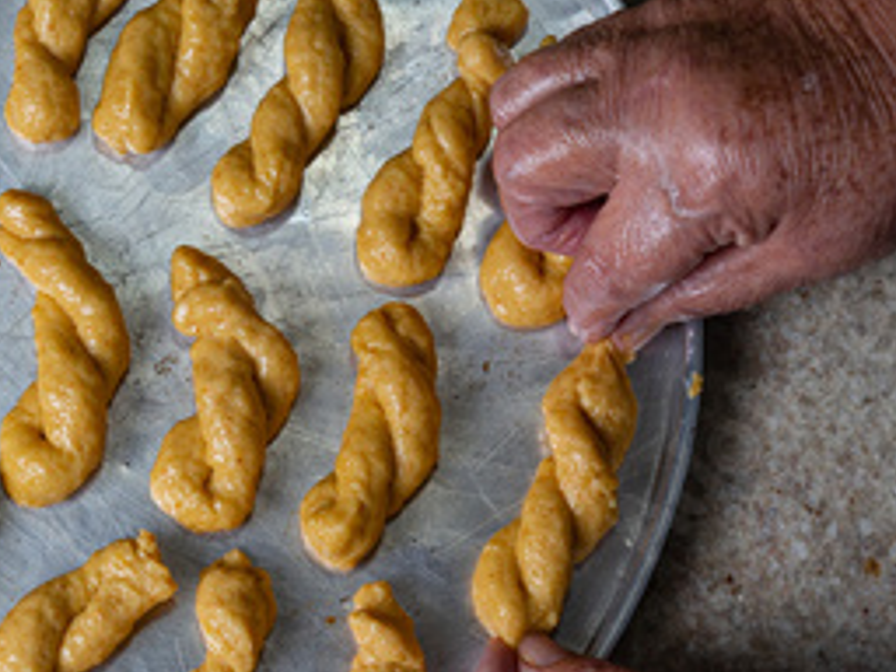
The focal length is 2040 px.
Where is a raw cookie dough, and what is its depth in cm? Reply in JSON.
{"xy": [61, 358], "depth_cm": 59.5}
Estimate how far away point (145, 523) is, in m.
0.606
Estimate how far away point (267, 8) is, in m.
0.627
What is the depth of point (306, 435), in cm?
61.1
